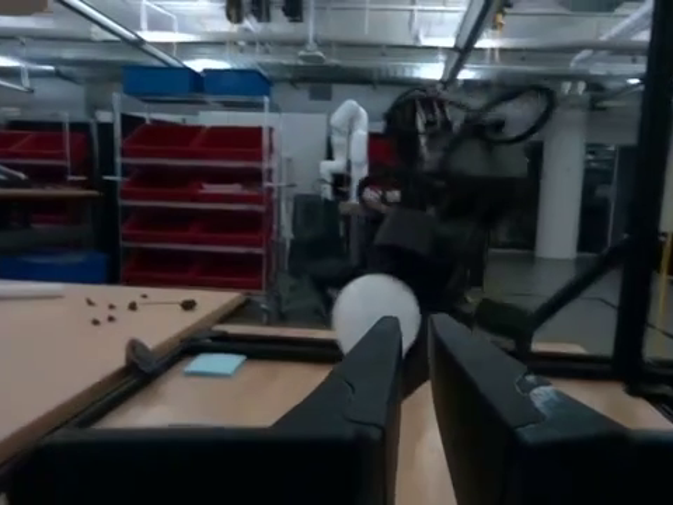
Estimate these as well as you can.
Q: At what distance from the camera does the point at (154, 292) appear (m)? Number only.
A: 1.226
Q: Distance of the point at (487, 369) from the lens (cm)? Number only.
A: 7.4
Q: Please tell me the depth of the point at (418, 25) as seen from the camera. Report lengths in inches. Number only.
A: 183.4
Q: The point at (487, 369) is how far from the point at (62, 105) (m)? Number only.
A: 6.203
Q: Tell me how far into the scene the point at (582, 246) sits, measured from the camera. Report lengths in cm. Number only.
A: 518.0
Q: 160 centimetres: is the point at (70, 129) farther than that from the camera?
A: yes
